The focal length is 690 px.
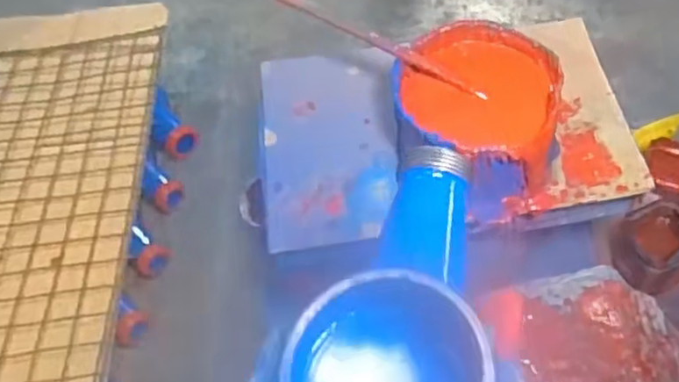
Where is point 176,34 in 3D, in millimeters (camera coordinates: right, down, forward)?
(-269, -268, 1231)

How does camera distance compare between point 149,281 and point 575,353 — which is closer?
point 575,353

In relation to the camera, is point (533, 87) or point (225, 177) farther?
point (225, 177)

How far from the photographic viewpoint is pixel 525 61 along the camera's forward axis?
2.194ft

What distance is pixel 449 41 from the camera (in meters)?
0.68

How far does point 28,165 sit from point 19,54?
0.23 metres

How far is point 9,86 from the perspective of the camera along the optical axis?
3.452 feet

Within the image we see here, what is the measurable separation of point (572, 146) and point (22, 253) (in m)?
0.65

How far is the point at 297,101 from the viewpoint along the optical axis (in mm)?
762

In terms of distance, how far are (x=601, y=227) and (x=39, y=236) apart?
2.273 ft

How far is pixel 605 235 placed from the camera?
2.807 ft

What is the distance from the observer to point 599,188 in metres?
0.65

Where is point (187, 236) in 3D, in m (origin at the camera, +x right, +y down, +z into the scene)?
(-0.198, 0.060, 0.984)

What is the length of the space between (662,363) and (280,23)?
806mm

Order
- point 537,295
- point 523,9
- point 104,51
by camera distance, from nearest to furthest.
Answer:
point 537,295, point 104,51, point 523,9

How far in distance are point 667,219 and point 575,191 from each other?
258mm

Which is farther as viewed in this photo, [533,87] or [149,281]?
[149,281]

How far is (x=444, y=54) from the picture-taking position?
0.69 metres

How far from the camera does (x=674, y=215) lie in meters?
0.80

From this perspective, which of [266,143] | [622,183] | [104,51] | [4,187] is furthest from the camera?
[104,51]

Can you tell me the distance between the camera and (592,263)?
33.90 inches

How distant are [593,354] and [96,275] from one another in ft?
1.90

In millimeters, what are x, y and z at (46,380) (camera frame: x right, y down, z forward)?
(-296, 195, 791)
